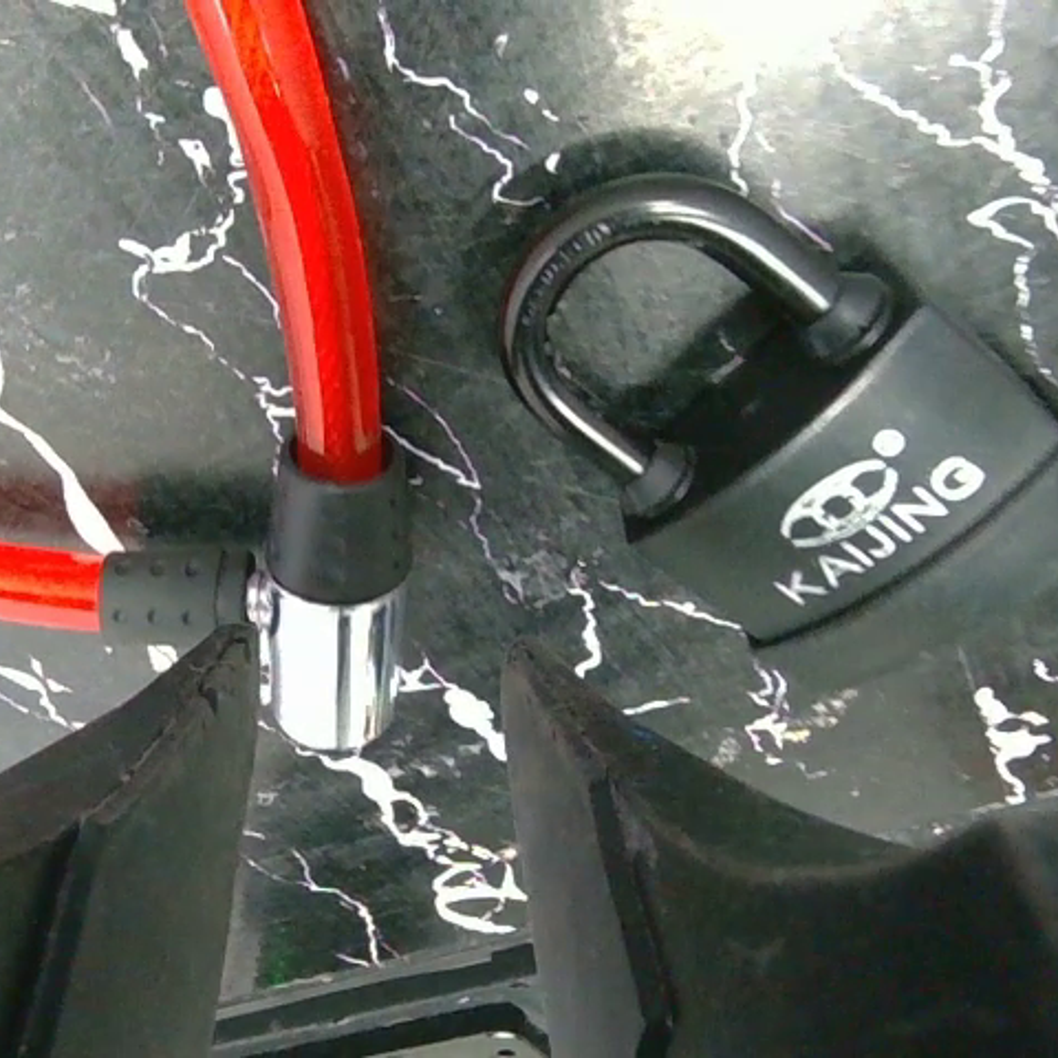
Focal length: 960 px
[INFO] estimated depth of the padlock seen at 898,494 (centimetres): 13.0
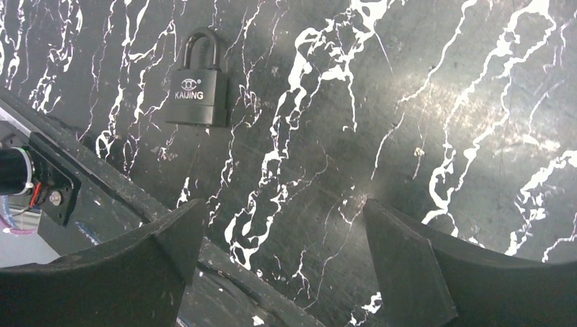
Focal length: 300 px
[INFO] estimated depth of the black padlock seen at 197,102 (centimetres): 25.3
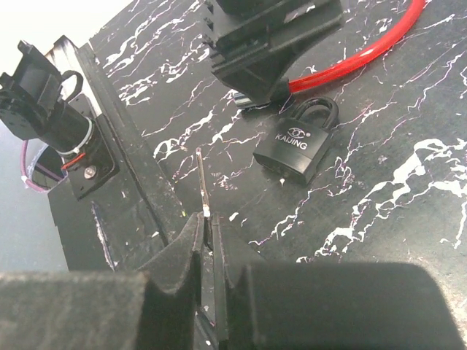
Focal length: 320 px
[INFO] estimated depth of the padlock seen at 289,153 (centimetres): 27.9
